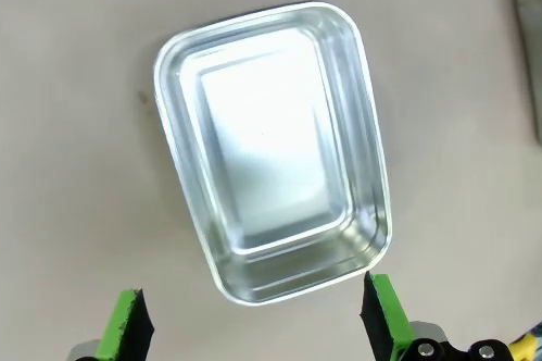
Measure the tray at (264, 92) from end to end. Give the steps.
Real span: about 19.2 cm
Edges: (242, 15), (321, 285)
Apparent span = sqrt((321 - 242)^2 + (285 - 15)^2) = 281 px
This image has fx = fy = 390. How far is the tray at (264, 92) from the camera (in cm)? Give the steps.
Depth = focal length * real span / apparent span = 390 * 19.2 / 281 = 26.6 cm
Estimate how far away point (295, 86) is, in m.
0.284
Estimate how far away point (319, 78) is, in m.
0.285
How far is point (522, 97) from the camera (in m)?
0.314
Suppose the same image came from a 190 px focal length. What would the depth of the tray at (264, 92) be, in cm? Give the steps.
Depth = focal length * real span / apparent span = 190 * 19.2 / 281 = 13.0 cm
